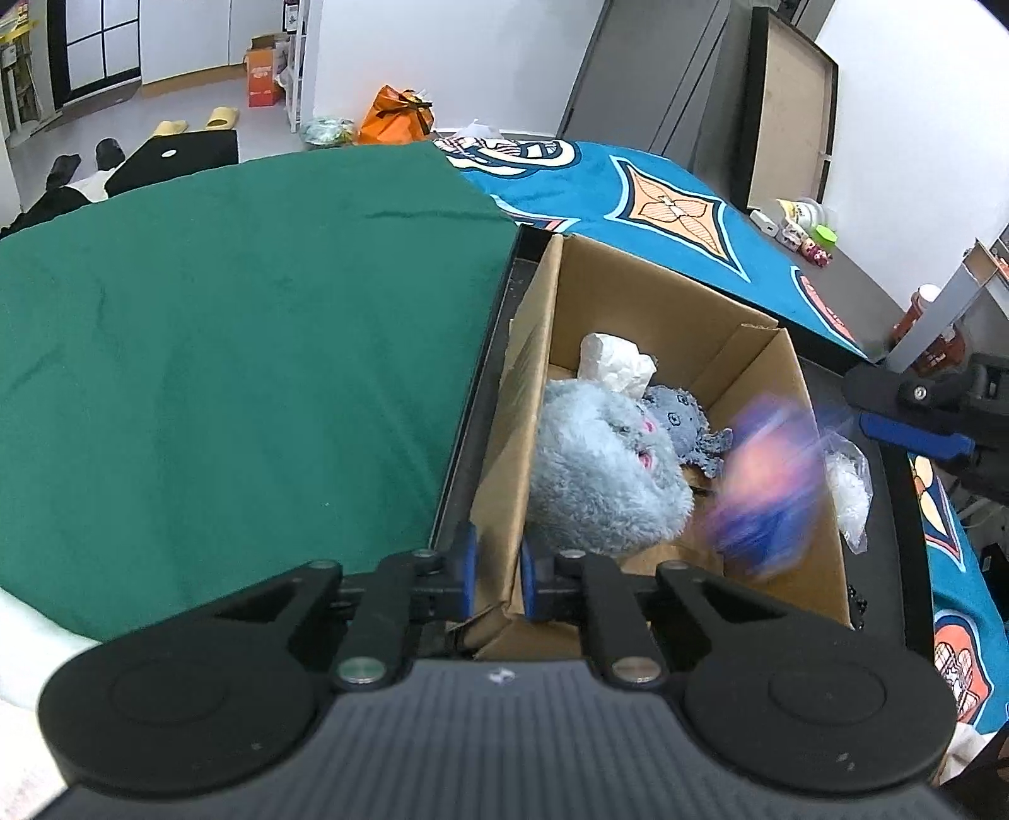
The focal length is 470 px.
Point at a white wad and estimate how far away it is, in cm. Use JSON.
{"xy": [615, 363], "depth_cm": 25.1}
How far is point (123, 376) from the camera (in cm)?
22.8
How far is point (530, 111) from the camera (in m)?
1.331
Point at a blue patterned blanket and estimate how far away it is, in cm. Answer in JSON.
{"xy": [663, 202], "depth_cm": 49.5}
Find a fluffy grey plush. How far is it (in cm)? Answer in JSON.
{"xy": [600, 480], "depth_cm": 16.9}
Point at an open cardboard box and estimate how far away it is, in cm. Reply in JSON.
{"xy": [631, 297], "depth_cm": 24.1}
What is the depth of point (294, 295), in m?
0.295
